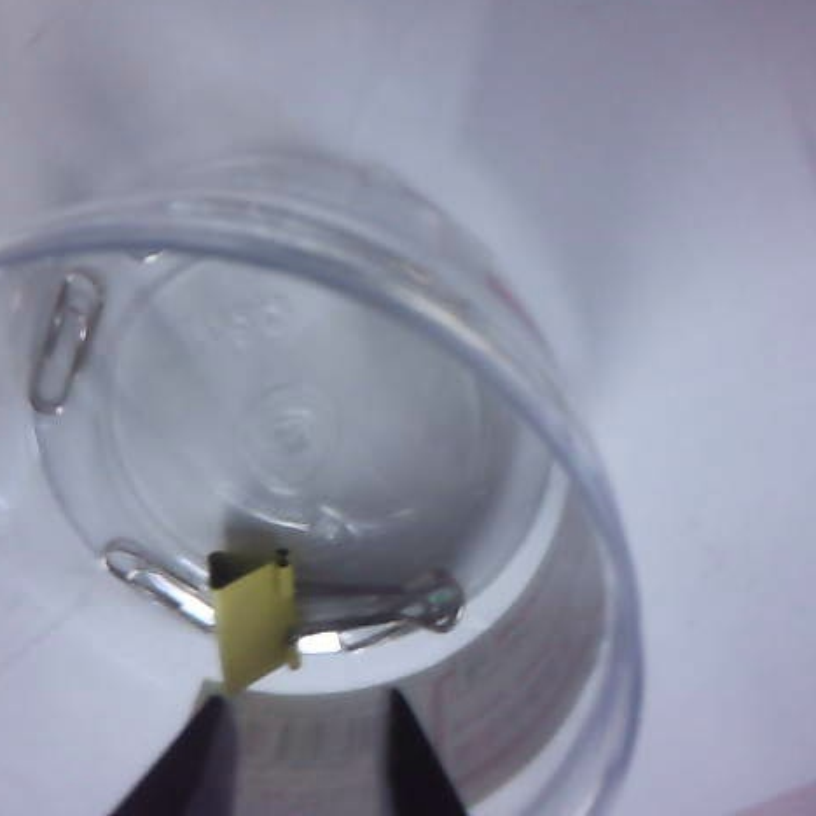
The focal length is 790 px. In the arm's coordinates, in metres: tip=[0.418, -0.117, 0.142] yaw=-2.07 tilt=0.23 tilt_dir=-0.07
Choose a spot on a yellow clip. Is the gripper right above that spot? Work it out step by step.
Yellow clip: pixel (254, 615)
Where the gripper would land: (366, 518)
Offset right in the picture ≈ -0.017 m
Offset up in the picture ≈ -0.014 m
Picture right, in the arm's axes = (cos(yaw), sin(yaw)) = (cos(-2.07), sin(-2.07)) = (-0.479, -0.878)
Picture up, in the arm's axes = (-sin(yaw), cos(yaw)) = (0.878, -0.479)
Move = offset right × picture right + offset up × picture up = -0.017 × (-0.479, -0.878) + (-0.014) × (0.878, -0.479) = (-0.004, 0.022) m
Goal = tip + move = (0.418, -0.117) + (-0.004, 0.022) = (0.414, -0.095) m
Length of the move = √((-0.004)² + 0.022²) = 0.022 m
Lined up (within 0.02 m)? 0.022 ≥ 0.02, so no
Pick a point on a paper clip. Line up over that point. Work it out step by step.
Paper clip: pixel (63, 343)
Where the gripper would land: (366, 518)
Offset right in the picture ≈ -0.053 m
Offset up in the picture ≈ 0.031 m
Picture right, in the arm's axes = (cos(yaw), sin(yaw)) = (cos(-2.07), sin(-2.07)) = (-0.479, -0.878)
Picture up, in the arm's axes = (-sin(yaw), cos(yaw)) = (0.878, -0.479)
Move = offset right × picture right + offset up × picture up = -0.053 × (-0.479, -0.878) + 0.031 × (0.878, -0.479) = (0.053, 0.032) m
Goal = tip + move = (0.418, -0.117) + (0.053, 0.032) = (0.471, -0.085) m
Length of the move = √(0.053² + 0.032²) = 0.062 m
Lined up to begin with (within 0.02 m)? 0.062 ≥ 0.02, so no
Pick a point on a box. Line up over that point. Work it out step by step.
Box: pixel (547, 432)
Where the gripper would land: (366, 518)
Offset right in the picture ≈ 0.032 m
Offset up in the picture ≈ 0.019 m
Picture right, in the arm's axes = (cos(yaw), sin(yaw)) = (cos(-2.07), sin(-2.07)) = (-0.479, -0.878)
Picture up, in the arm's axes = (-sin(yaw), cos(yaw)) = (0.878, -0.479)
Move = offset right × picture right + offset up × picture up = 0.032 × (-0.479, -0.878) + 0.019 × (0.878, -0.479) = (0.001, -0.037) m
Goal = tip + move = (0.418, -0.117) + (0.001, -0.037) = (0.419, -0.154) m
Length of the move = √(0.001² + (-0.037)²) = 0.037 m
Lined up to begin with (within 0.02 m)? 0.037 ≥ 0.02, so no
